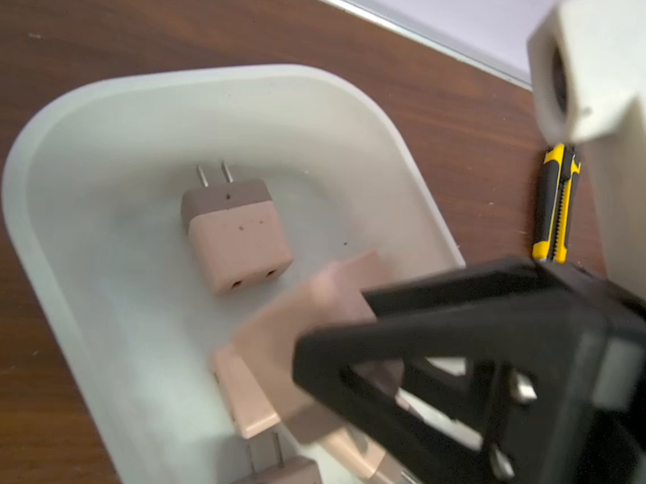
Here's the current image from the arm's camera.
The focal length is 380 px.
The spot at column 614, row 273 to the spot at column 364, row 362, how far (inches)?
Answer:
My estimate is 3.1 inches.
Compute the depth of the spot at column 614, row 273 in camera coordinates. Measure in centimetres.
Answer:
The depth is 10.3 centimetres.
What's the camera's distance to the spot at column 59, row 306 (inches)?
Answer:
I'd say 5.2 inches.
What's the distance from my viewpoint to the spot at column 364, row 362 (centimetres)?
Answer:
I'd say 10.1 centimetres.
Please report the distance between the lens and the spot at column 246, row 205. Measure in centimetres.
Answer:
Somewhere near 20.6 centimetres.
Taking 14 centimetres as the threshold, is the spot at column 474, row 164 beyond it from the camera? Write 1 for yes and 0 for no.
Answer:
1
